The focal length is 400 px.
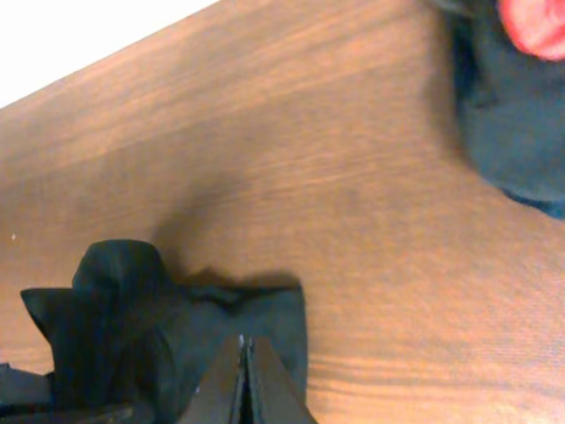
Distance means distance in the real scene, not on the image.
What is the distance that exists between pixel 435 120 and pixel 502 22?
0.293ft

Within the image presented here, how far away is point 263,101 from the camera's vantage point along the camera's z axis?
40.3cm

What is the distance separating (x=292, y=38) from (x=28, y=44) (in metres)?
0.36

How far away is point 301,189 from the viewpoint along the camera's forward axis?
0.37 meters

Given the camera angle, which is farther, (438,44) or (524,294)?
(438,44)

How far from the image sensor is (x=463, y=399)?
0.28m

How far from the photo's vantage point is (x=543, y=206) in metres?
0.28

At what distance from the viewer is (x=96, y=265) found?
0.34m

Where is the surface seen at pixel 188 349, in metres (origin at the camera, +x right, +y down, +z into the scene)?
(-0.075, 0.109, 0.308)

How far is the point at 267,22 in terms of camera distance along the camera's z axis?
421mm

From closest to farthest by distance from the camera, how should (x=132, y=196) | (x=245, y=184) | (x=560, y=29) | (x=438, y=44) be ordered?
(x=560, y=29)
(x=438, y=44)
(x=245, y=184)
(x=132, y=196)

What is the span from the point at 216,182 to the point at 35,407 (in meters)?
0.25

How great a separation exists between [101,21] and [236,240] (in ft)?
1.08

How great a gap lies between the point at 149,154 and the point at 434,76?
1.017ft

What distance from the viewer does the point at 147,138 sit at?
463mm

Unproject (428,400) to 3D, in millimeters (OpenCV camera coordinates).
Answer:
(103, 135, 293)

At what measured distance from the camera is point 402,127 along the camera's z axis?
34.0 cm

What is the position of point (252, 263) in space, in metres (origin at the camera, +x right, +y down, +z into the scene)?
(-0.029, 0.049, 0.372)

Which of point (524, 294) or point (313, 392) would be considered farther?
point (313, 392)

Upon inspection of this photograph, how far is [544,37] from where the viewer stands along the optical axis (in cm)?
22.7

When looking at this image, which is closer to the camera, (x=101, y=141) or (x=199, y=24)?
(x=199, y=24)

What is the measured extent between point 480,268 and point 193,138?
303 mm

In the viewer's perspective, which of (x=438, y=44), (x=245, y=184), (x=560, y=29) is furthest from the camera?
(x=245, y=184)
